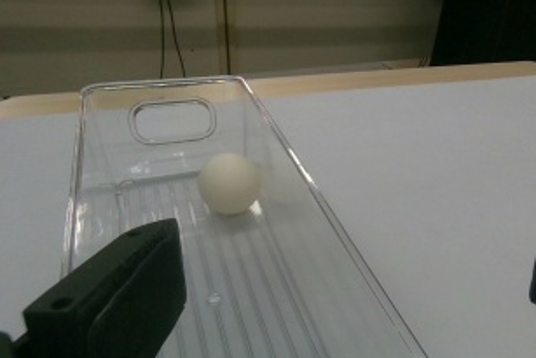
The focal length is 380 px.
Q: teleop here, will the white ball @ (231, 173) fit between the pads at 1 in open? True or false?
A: False
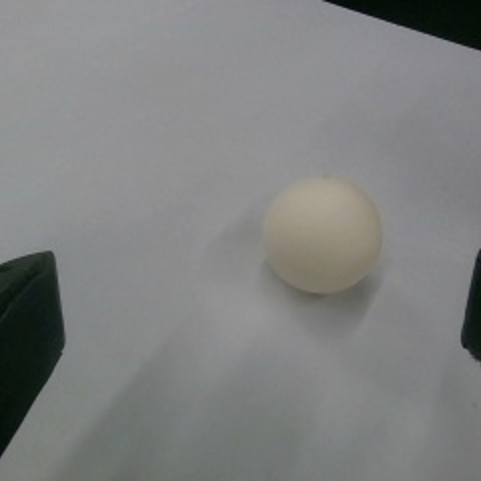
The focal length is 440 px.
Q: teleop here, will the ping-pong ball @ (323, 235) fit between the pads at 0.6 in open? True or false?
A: False
